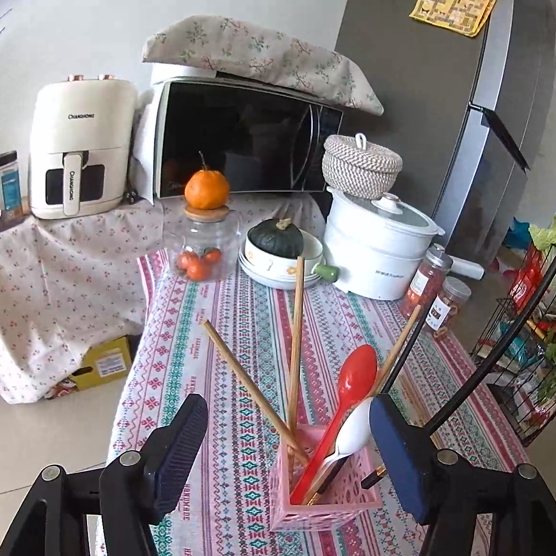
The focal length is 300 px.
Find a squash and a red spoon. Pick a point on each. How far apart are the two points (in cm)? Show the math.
Squash: pixel (276, 237), depth ≈ 52.1 cm
Red spoon: pixel (359, 370), depth ≈ 20.2 cm
Difference in the image plane ≈ 20.2 cm
Depth difference = 52.1 − 20.2 = 31.9 cm
Distance = √(difference in the image plane² + depth difference²) = √(20.2² + 31.9²) = 37.8 cm
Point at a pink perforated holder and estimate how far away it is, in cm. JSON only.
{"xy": [340, 491], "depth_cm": 25.2}
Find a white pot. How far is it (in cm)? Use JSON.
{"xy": [377, 241], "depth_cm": 51.1}
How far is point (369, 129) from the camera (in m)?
0.77
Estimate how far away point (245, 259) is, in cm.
55.0
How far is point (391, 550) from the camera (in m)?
0.23
